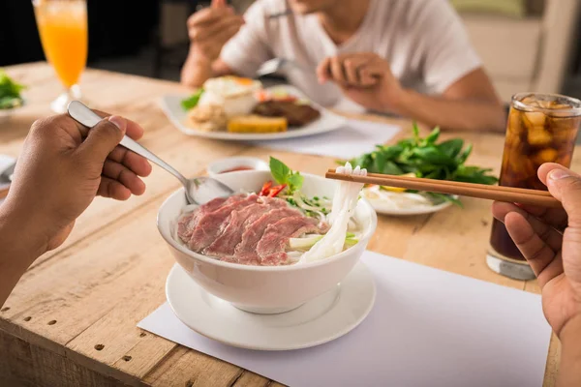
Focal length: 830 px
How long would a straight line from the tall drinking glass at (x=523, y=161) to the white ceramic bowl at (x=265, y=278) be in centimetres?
27 cm.

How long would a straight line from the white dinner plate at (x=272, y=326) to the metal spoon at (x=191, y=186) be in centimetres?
16 cm.

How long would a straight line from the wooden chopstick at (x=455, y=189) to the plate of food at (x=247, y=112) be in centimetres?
58 cm.

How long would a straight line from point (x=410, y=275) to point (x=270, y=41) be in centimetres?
93 cm.

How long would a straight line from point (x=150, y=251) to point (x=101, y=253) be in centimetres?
4 cm.

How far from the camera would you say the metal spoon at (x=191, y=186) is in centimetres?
75 cm.

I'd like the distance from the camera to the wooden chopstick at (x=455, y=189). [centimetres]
64 cm.

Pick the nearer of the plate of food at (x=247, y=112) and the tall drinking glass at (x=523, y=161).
The tall drinking glass.

